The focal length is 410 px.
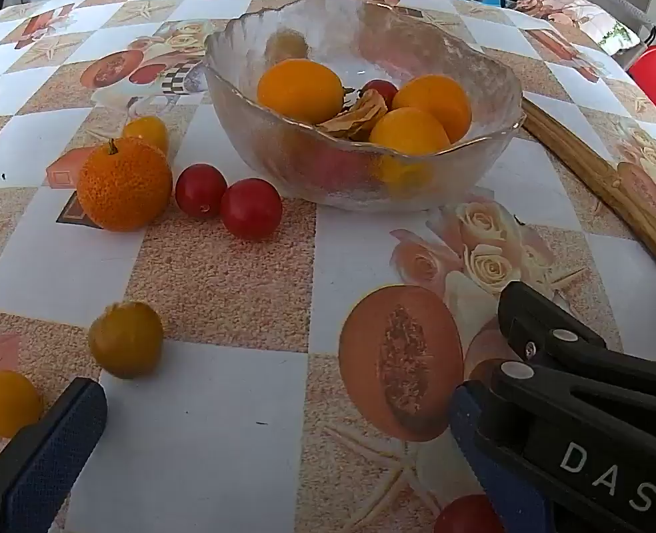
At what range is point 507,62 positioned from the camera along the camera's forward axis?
0.896 feet

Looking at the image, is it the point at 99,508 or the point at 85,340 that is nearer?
the point at 99,508

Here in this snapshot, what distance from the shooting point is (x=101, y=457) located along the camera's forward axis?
0.095 m

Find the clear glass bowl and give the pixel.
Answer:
[363, 102]

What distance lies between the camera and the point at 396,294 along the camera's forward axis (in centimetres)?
13.9

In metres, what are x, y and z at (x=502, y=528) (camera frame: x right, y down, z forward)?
(0.052, 0.074, 0.093)

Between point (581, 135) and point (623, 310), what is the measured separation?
0.448 ft

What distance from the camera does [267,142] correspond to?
0.122 m

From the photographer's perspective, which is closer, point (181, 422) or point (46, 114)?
point (181, 422)

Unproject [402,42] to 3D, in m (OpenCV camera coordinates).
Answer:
(0.041, -0.114, 0.188)

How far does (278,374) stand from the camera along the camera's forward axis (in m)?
0.118

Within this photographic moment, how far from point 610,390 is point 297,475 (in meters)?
0.080

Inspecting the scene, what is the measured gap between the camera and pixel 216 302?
13.0 cm

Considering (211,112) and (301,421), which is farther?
(211,112)

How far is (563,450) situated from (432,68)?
18.1 centimetres

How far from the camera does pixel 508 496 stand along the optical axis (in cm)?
7.6

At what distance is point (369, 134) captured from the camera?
157 millimetres

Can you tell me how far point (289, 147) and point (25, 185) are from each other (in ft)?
0.440

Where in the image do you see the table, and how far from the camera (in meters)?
(206, 449), 0.102 meters
